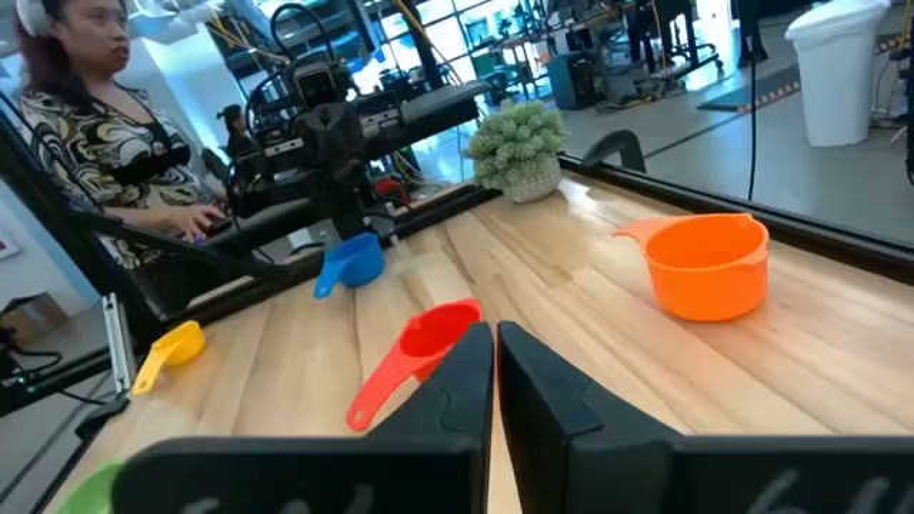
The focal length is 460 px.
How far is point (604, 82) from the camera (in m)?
4.916
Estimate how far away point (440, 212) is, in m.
0.771
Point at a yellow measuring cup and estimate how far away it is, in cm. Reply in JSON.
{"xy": [179, 344], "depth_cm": 63.0}
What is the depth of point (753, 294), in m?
0.332
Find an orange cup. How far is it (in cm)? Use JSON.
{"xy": [706, 250], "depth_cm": 37.8}
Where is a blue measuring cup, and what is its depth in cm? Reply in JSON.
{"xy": [353, 261], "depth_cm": 62.8}
